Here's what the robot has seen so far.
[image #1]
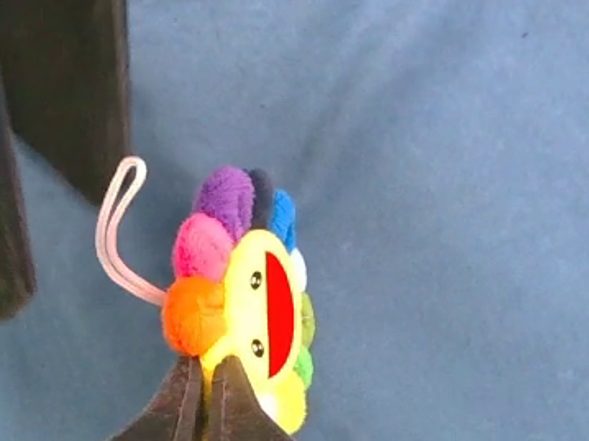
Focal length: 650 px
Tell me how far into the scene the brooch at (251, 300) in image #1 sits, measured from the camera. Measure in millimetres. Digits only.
147
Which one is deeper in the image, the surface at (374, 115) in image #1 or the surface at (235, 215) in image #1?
surface at (374, 115) in image #1
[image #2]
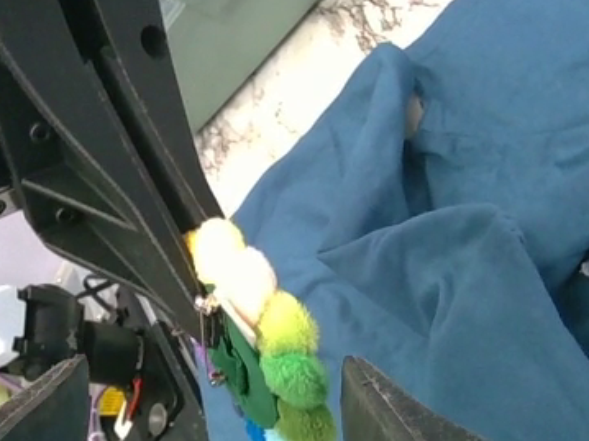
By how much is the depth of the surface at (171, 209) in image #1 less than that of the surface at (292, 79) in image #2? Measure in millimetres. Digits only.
367
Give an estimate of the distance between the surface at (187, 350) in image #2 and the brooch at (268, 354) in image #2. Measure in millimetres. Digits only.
494
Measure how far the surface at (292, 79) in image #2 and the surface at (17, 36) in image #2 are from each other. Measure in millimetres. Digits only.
434
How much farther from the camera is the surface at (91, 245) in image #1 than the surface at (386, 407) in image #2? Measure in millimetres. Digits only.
100
